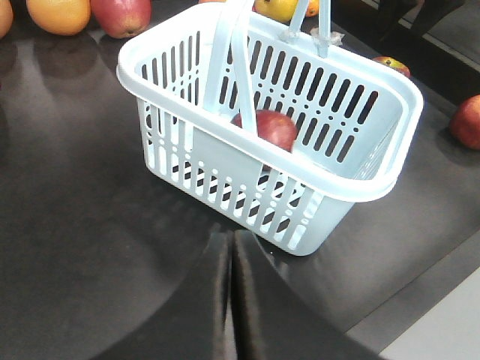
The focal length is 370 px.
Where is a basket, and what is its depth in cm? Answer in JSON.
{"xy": [219, 60], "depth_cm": 27.3}
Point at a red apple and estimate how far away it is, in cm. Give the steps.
Location: (124, 19)
Edge pixels: (96, 19), (150, 19)
Size in pixels = 150 - 96 = 54 px
Real size ≈ 8.5 cm
Depth = focal length * real size / size in pixels = 370 * 8.5 / 54 = 58.2 cm
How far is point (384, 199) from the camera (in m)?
0.48
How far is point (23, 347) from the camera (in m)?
0.31
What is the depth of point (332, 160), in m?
0.47
